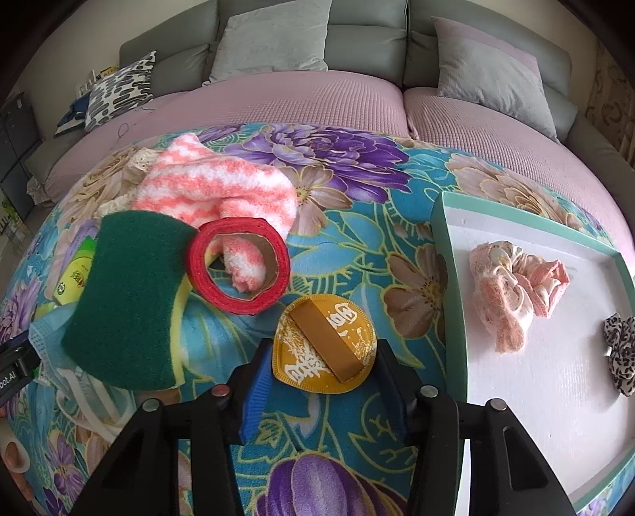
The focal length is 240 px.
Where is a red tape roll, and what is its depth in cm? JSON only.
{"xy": [238, 266], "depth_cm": 13.8}
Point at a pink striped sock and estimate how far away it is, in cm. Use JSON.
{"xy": [214, 191], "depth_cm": 13.7}
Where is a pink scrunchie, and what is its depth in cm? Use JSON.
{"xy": [512, 290], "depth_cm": 10.2}
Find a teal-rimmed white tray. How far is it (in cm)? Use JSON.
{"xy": [453, 278], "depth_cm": 11.7}
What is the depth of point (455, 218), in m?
0.162
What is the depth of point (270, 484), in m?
0.088
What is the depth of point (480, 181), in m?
0.208
